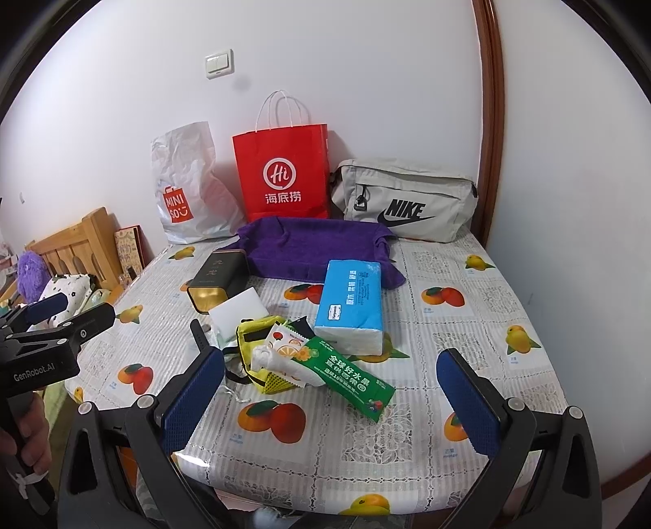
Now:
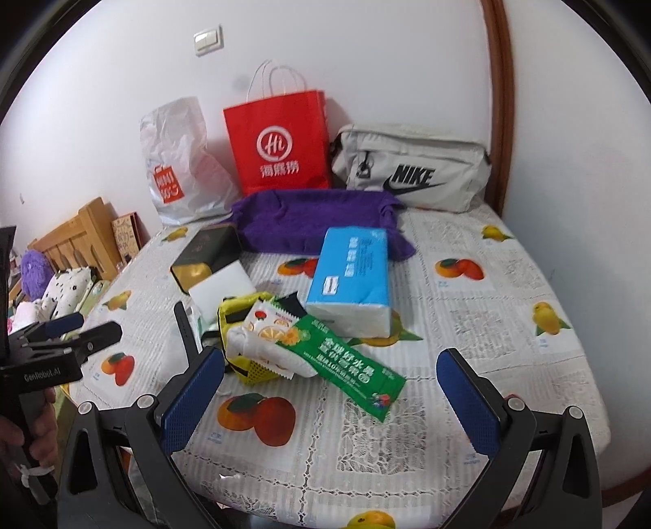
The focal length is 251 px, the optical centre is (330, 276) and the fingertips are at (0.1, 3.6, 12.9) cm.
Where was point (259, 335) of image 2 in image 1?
[278, 353]
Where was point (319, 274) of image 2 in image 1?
[324, 302]
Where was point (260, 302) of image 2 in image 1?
[277, 325]
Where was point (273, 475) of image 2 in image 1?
[289, 467]
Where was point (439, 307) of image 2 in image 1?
[424, 330]
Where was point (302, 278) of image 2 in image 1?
[306, 303]
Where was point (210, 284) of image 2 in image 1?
[227, 307]
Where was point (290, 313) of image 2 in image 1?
[301, 334]
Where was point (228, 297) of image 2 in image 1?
[246, 319]
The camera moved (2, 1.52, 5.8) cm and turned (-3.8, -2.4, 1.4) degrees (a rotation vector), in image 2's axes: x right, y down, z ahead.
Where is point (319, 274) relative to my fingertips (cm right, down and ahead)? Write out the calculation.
Match in image 1: (324, 302)
Lens distortion: small
Corrected for the turn = (324, 302) rotated by (3.8, 2.4, -1.4) degrees = (335, 285)
Parallax in x = 335 - 319 = 16 px
Pixels from centre = 335 - 330 = 5 px
Depth = (focal length * move right - pixels from centre * move ahead) / parallax = (251 * 2 - 5 * 5.8) / 16 = (502 - 29) / 16 = 473 / 16 = 29.6 cm
Right of the camera = (x - centre x) * depth / focal length = (319 - 330) * 29.6 / 251 = -1.3 cm
Down from the camera = (y - centre y) * depth / focal length = (274 - 276) * 29.6 / 251 = -0.2 cm
From the fingertips = (right, down, depth) - fingertips = (-1.3, -0.2, 29.6) - (0.1, 3.6, 12.9) = (-1.4, -3.8, 16.7) cm
Would closing now pinch that exact spot? no
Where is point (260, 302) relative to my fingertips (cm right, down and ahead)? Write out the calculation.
Match in image 1: (277, 325)
Lens distortion: small
Corrected for the turn = (277, 325) rotated by (3.8, 2.4, -1.4) degrees = (289, 309)
Parallax in x = 289 - 260 = 29 px
Pixels from centre = 289 - 330 = -41 px
Depth = (focal length * move right - pixels from centre * move ahead) / parallax = (251 * 2 - (-41) * 5.8) / 29 = (502 - (-237.8)) / 29 = 739.8 / 29 = 25.5 cm
Right of the camera ~ -7.4 cm
Down from the camera ~ 2.7 cm
From the fingertips = (right, down, depth) - fingertips = (-7.4, 2.7, 25.5) - (0.1, 3.6, 12.9) = (-7.5, -0.9, 12.6) cm
Would closing now pinch that exact spot? no
